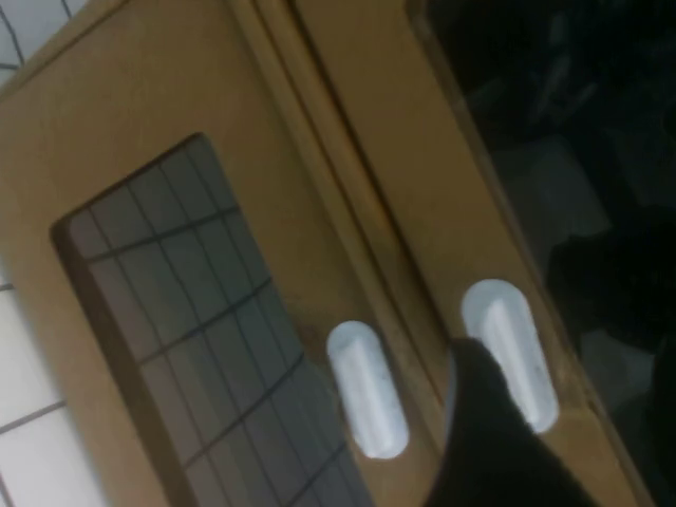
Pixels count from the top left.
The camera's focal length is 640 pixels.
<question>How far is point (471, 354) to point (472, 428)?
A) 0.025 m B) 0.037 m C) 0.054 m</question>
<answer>A</answer>
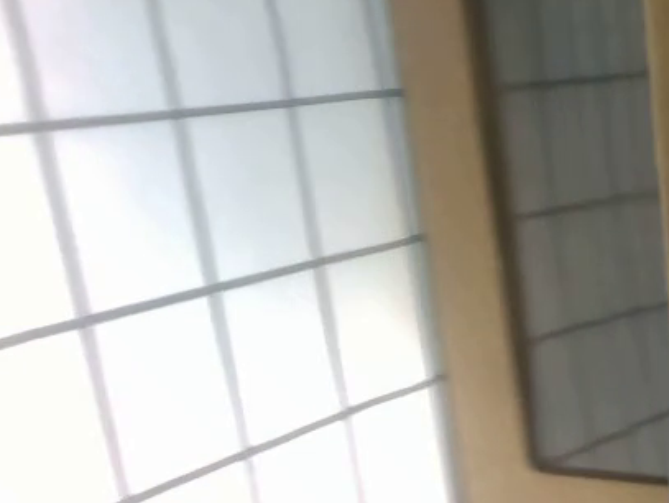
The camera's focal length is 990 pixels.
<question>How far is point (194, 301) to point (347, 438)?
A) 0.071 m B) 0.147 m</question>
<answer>A</answer>
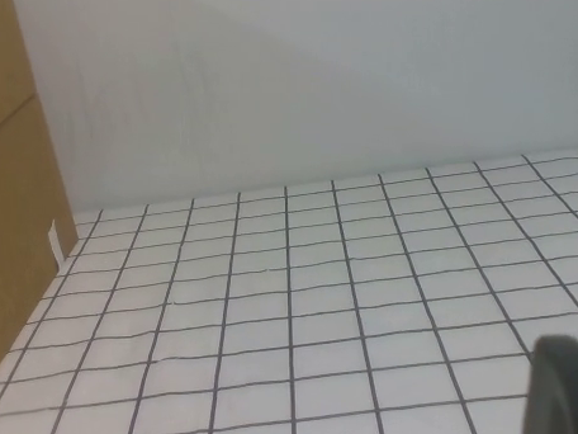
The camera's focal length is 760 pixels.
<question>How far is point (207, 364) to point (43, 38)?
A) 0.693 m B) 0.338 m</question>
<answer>B</answer>
